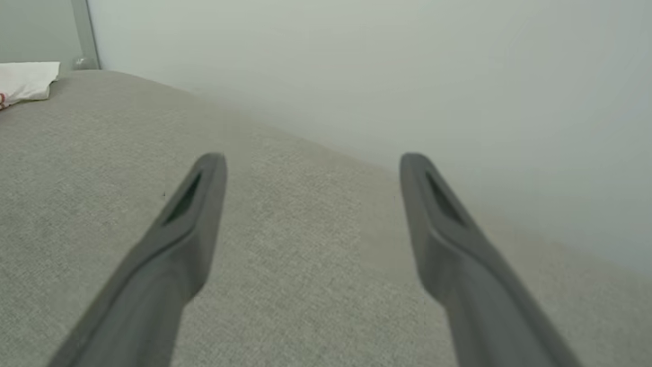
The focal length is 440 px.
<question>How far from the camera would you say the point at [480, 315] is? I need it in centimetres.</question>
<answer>7.2 cm</answer>
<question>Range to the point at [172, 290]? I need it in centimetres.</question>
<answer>7.7 cm</answer>
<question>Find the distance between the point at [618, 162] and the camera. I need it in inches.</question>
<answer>18.1 in</answer>
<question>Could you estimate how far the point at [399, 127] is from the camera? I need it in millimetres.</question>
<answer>581 mm</answer>
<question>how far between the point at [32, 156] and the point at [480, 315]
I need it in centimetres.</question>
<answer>41.7 cm</answer>
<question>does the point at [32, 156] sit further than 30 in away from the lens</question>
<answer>no</answer>
